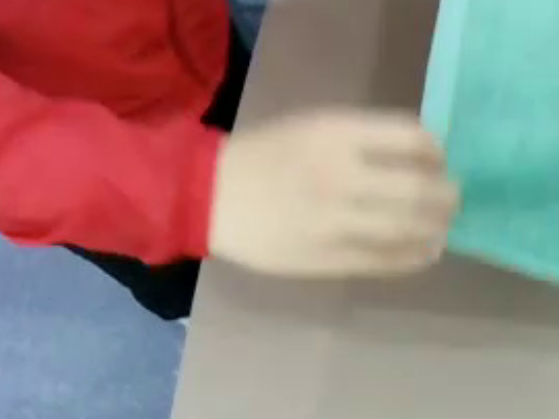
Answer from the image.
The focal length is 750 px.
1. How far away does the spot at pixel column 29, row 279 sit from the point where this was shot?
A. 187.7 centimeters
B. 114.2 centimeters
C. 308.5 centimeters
A
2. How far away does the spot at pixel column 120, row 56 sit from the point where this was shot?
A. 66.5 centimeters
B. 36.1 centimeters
A
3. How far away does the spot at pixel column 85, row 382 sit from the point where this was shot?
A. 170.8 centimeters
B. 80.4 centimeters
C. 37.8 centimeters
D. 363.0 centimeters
A
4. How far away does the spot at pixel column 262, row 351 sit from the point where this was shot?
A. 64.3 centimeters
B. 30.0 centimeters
A
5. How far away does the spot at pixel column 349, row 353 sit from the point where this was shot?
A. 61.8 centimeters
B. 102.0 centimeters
A
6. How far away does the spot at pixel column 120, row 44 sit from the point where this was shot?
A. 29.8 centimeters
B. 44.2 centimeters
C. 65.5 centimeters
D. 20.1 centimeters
C
